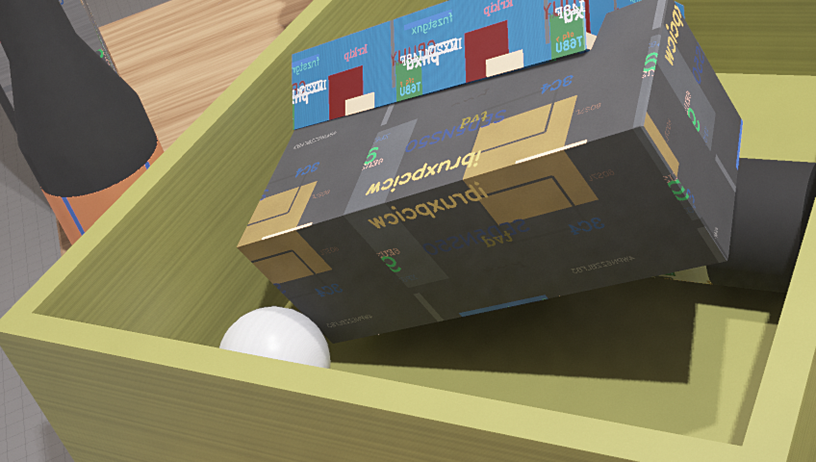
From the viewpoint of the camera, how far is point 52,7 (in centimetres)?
47.4

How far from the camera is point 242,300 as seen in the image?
0.551 metres

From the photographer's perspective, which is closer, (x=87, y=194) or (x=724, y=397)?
(x=724, y=397)

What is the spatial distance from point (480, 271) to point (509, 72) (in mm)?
84

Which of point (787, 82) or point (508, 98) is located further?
point (787, 82)

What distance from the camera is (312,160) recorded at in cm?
50.6

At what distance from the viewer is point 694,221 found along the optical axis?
0.401 m

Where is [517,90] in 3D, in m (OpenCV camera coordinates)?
(0.044, -0.057, 0.439)

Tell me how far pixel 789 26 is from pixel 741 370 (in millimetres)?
243

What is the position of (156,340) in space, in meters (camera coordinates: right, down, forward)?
(-0.092, 0.040, 0.398)

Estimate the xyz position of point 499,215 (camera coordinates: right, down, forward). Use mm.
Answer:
(36, -6, 427)

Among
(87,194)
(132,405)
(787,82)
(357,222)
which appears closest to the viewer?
(132,405)

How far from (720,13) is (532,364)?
26.1cm

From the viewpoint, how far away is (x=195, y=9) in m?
0.941

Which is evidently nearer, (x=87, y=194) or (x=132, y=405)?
(x=132, y=405)

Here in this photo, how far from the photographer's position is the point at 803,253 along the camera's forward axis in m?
0.353

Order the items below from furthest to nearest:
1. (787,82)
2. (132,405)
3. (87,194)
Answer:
(787,82) → (87,194) → (132,405)

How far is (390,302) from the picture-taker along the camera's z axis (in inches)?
19.30

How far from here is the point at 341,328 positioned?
0.516 metres

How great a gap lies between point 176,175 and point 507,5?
6.65 inches

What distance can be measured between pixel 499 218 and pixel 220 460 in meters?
0.142

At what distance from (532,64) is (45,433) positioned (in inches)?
55.34

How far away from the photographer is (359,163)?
477 millimetres
